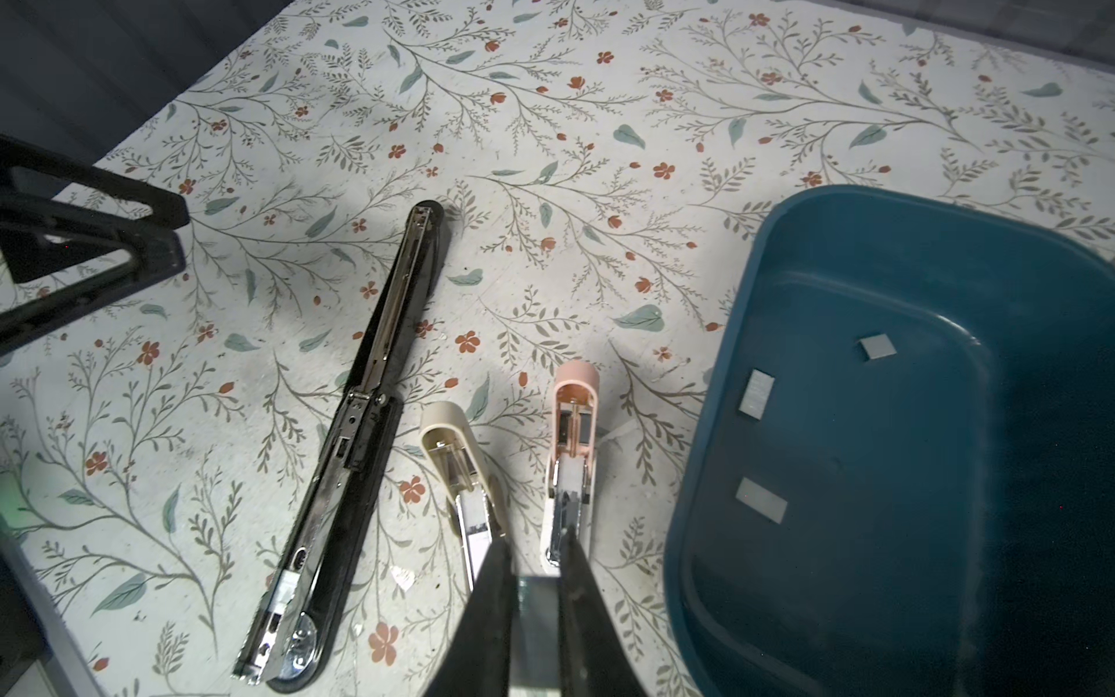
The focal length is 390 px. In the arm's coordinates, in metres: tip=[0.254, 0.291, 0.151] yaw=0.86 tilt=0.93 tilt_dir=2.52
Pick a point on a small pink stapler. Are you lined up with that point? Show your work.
Small pink stapler: pixel (571, 470)
Going straight down, the gripper lands at: (532, 562)
Offset right in the picture ≈ 0.008 m
Offset up in the picture ≈ 0.038 m
Picture right, in the arm's axes = (cos(yaw), sin(yaw)) = (cos(0.86), sin(0.86)) = (0.652, 0.758)
Picture up, in the arm's axes = (-sin(yaw), cos(yaw)) = (-0.758, 0.652)
Move = offset right × picture right + offset up × picture up = 0.008 × (0.652, 0.758) + 0.038 × (-0.758, 0.652) = (-0.024, 0.031) m
New position = tip + move = (0.254, 0.291) + (-0.024, 0.031) = (0.230, 0.322) m
Distance to move = √((-0.024)² + 0.031²) = 0.039 m
Lined up (within 0.02 m)? 0.039 ≥ 0.02, so no
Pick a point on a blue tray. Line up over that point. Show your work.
Blue tray: pixel (931, 572)
Going straight down, the gripper lands at: (532, 562)
Offset right in the picture ≈ 0.183 m
Offset up in the picture ≈ -0.009 m
Picture right, in the arm's axes = (cos(yaw), sin(yaw)) = (cos(0.86), sin(0.86)) = (0.652, 0.758)
Picture up, in the arm's axes = (-sin(yaw), cos(yaw)) = (-0.758, 0.652)
Move = offset right × picture right + offset up × picture up = 0.183 × (0.652, 0.758) + (-0.009) × (-0.758, 0.652) = (0.126, 0.133) m
New position = tip + move = (0.254, 0.291) + (0.126, 0.133) = (0.380, 0.424) m
Distance to move = √(0.126² + 0.133²) = 0.183 m
Already lined up (within 0.02 m)? 0.183 ≥ 0.02, so no
